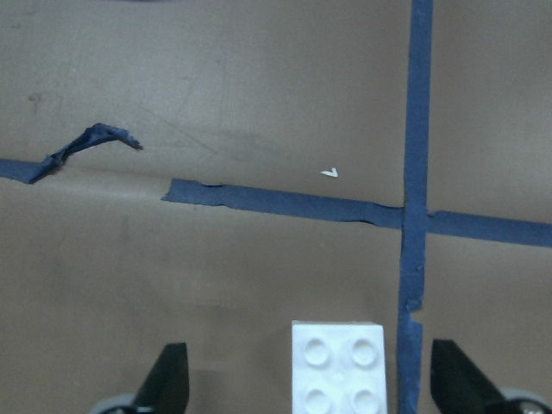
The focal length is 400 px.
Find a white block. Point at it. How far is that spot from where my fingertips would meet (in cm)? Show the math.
Where the fingertips would meet: at (307, 351), depth ≈ 16.0 cm
White block: at (338, 357), depth ≈ 13.6 cm
Ahead = object depth - fingertip depth = 13.6 - 16.0 = -2.4 cm
Right of the fingertips ≈ 0.9 cm
Down from the fingertips ≈ -0.6 cm
Total distance = √(ahead² + right² + down²) = √((-2.4)² + 0.9² + (-0.6)²) = 2.6 cm
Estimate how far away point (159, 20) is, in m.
0.189
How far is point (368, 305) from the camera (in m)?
0.160
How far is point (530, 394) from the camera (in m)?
0.153
